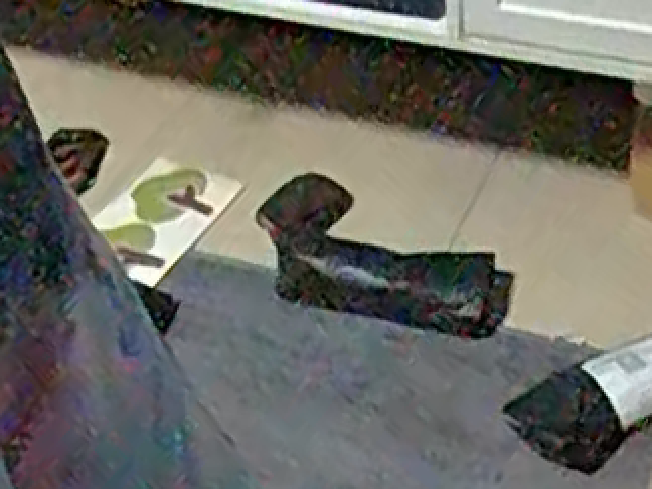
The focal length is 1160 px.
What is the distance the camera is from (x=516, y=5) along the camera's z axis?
4.151 feet

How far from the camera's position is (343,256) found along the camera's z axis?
4.761 feet

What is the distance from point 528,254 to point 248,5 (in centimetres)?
54.5

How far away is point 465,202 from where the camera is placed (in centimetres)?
169.9

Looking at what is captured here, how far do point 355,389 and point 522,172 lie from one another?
1.496ft

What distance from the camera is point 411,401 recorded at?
1352 millimetres

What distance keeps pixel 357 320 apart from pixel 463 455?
0.231m

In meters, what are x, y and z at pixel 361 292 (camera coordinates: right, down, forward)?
(0.044, 0.060, 1.436)

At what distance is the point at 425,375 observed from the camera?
53.79 inches

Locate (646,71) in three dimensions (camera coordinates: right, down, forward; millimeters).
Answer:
(370, -199, 1324)

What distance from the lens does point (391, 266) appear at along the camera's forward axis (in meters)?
1.430

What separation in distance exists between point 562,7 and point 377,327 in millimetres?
437

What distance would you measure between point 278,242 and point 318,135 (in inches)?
12.93

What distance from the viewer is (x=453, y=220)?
5.590ft

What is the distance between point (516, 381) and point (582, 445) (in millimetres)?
117

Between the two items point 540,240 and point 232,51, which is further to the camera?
point 540,240

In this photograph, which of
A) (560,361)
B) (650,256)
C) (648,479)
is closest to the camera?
(648,479)

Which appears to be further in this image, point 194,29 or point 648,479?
point 194,29

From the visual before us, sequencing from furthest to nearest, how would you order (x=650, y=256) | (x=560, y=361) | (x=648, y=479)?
(x=650, y=256) > (x=560, y=361) > (x=648, y=479)

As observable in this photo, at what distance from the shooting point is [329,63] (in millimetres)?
1486

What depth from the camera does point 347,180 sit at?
175.7 centimetres

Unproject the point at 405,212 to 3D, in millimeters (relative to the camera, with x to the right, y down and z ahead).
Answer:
(119, -48, 1725)

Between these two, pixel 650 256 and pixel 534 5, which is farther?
pixel 650 256
